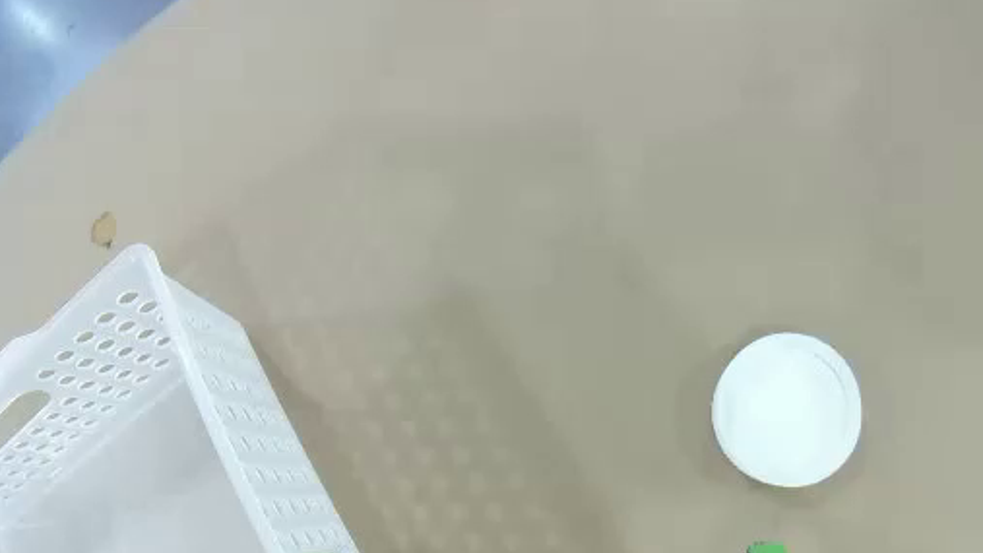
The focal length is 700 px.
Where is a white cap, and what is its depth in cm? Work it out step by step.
Pixel: (784, 408)
Endpoints: (787, 332), (787, 487)
Apparent size = 487 − 332 = 155 px
Real size ≈ 5.6 cm
Depth = focal length × real size / apparent size = 700 × 5.6 / 155 = 25.3 cm
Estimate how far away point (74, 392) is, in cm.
23.5
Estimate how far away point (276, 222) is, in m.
0.279
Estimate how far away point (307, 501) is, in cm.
24.3
